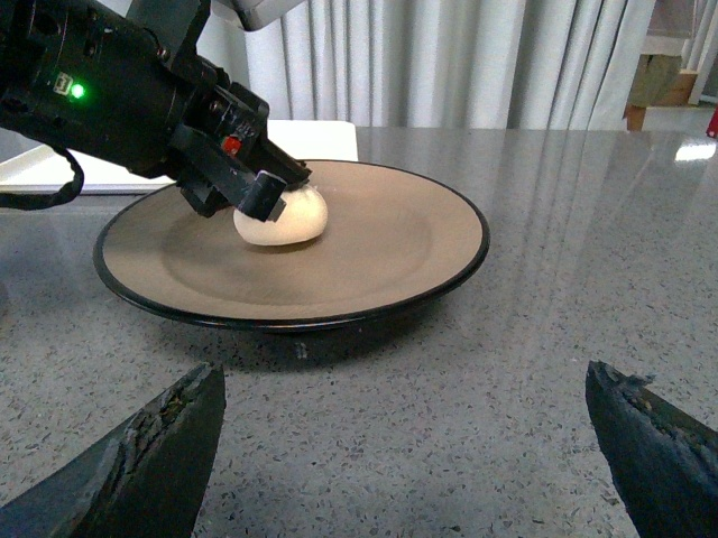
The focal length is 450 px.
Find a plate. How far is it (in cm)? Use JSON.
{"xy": [402, 240], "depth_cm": 29.3}
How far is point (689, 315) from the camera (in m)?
0.266
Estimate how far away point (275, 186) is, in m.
0.201
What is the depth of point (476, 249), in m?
0.235
